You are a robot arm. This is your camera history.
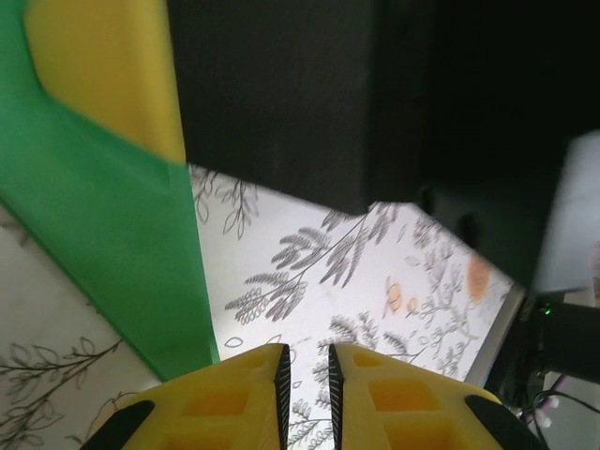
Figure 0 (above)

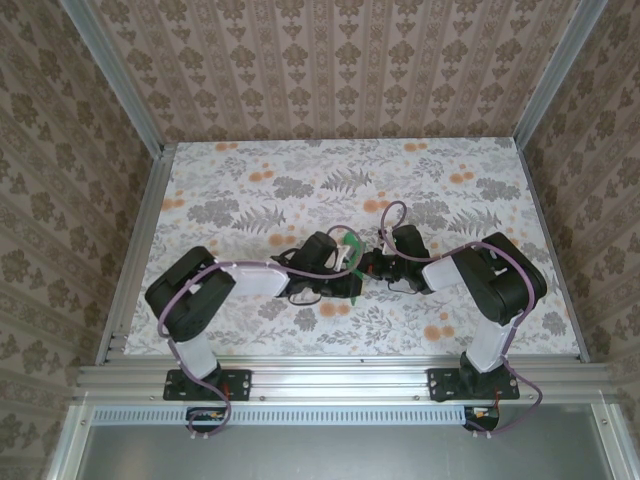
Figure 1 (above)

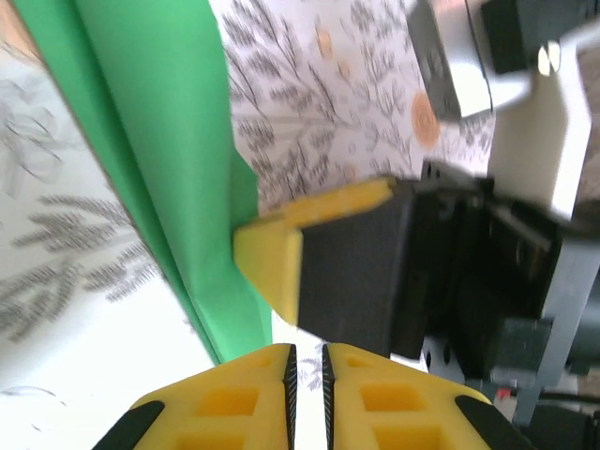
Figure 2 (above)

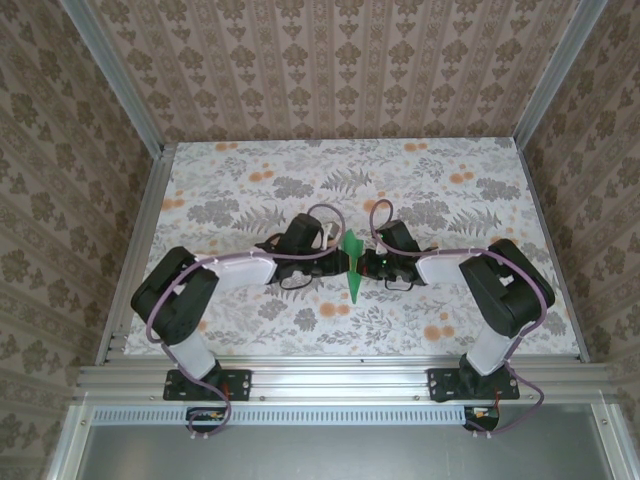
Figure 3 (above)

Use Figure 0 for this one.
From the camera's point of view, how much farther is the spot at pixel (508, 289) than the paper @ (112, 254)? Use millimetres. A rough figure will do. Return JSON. {"estimate_mm": 210}
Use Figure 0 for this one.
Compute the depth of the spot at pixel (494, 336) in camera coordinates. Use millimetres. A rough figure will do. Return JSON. {"estimate_mm": 281}
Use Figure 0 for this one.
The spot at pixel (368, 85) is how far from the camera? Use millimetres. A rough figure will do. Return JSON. {"estimate_mm": 58}
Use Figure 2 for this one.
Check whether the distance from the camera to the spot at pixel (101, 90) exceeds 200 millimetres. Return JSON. {"estimate": false}
